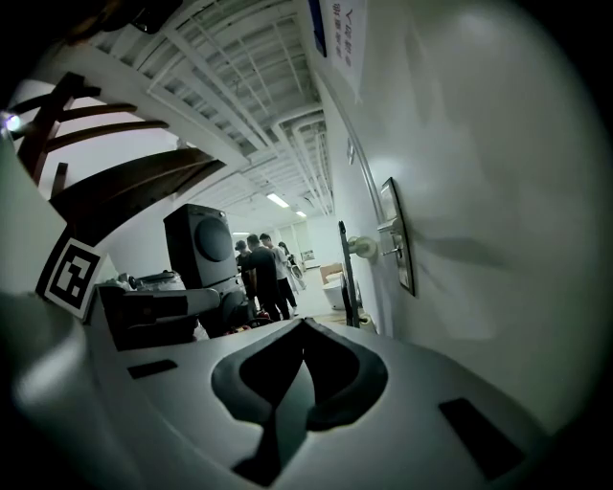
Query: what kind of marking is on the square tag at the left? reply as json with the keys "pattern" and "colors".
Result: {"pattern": "blocky square marker code", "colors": ["black", "white"]}
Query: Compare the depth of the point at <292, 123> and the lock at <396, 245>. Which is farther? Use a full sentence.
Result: Comparing the point at <292, 123> with the lock at <396, 245>, the object at greater depth is the point at <292, 123>.
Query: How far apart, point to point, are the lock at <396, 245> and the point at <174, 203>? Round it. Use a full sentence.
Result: A string stretched from the lock at <396, 245> to the point at <174, 203> would measure 10 feet.
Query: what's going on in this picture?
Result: it's a fisheye view past a gripper into a white room, with a door on the right and a few people standing together in the background.
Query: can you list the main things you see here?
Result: there's a dark gripper, a white door with a metal handle, a front-loading machine with a round door, a few people, a black and white square marker and some ceiling lights.
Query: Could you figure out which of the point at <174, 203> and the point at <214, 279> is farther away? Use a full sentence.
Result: Seen from the camera, of the point at <174, 203> and the point at <214, 279> the further one is the point at <174, 203>.
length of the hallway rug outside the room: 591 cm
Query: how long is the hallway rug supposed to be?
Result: the hallway rug is 591 cm long.
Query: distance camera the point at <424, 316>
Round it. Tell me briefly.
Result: The point at <424, 316> is at a depth of 1 foot.
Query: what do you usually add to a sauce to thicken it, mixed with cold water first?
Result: cornstarch
